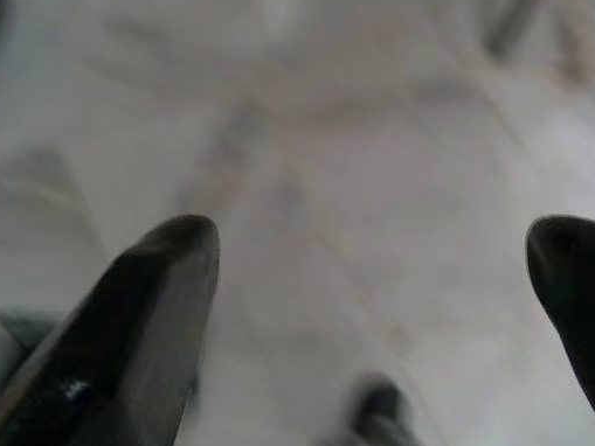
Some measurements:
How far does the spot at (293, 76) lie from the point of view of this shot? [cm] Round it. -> The depth is 80 centimeters.
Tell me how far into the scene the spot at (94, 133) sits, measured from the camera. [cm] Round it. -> Estimated at 82 centimeters.
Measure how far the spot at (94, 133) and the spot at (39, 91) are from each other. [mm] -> Around 133 millimeters.
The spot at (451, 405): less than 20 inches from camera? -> nope
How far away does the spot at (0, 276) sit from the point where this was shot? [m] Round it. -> Somewhere near 0.83 meters.
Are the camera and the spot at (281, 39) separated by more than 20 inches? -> yep
